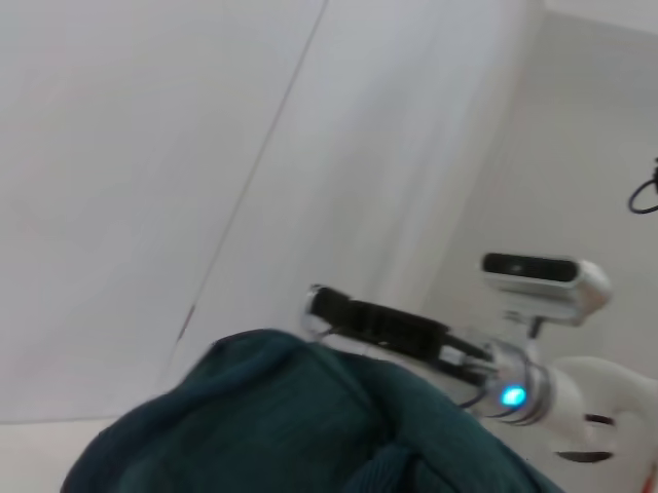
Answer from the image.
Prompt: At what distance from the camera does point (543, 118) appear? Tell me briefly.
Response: Approximately 5.5 ft.

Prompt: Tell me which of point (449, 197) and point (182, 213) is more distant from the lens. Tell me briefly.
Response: Looks like point (449, 197).

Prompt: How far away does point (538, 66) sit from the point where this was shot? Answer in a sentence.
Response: It's roughly 5.6 ft from the lens.

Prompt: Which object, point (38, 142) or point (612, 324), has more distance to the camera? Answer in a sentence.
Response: Point (612, 324) lies farther out.

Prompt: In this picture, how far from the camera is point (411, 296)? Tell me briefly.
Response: Close to 4.9 ft.

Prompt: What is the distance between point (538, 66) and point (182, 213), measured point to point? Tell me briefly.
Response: About 4.5 ft apart.

